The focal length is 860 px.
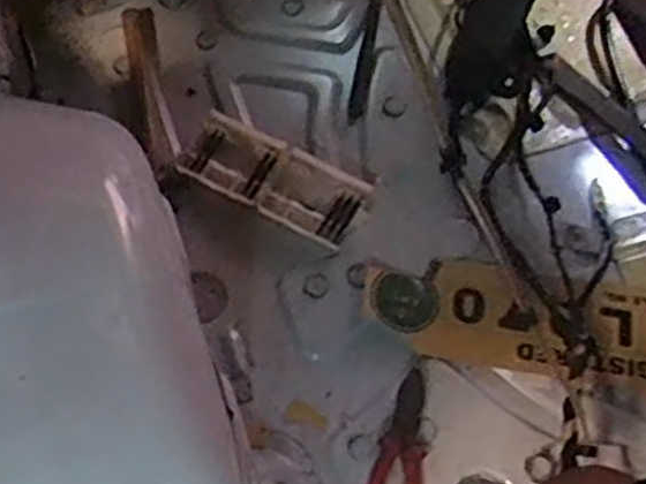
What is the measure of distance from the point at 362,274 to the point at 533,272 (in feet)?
0.579

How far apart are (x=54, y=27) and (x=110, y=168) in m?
0.508

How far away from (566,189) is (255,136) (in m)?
0.345

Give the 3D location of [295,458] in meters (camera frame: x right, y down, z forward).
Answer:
(-0.028, 0.212, 0.846)

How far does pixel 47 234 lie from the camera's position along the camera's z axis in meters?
0.541

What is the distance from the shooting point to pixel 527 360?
2.894 feet

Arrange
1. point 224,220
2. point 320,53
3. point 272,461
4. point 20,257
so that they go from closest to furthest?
point 20,257 → point 272,461 → point 224,220 → point 320,53

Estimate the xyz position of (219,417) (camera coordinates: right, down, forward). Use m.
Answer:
(-0.066, 0.111, 0.539)

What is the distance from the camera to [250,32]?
1.067m

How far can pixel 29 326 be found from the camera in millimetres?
493

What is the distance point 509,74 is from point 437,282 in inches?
10.09

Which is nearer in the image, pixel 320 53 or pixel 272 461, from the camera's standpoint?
pixel 272 461

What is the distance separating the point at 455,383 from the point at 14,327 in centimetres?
51.2

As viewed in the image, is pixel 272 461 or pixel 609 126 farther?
pixel 609 126

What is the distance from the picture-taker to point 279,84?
1.008 m

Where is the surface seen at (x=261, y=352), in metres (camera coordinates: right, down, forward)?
(-0.065, 0.114, 0.890)

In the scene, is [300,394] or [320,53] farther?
[320,53]

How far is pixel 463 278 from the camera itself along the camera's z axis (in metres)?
0.913

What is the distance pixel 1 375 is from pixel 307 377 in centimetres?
45.1

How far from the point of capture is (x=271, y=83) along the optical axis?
1009mm

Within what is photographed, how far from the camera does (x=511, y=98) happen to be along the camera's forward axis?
0.994m

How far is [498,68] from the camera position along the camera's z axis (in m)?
0.986

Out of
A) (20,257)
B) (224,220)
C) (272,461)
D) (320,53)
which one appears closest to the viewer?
(20,257)
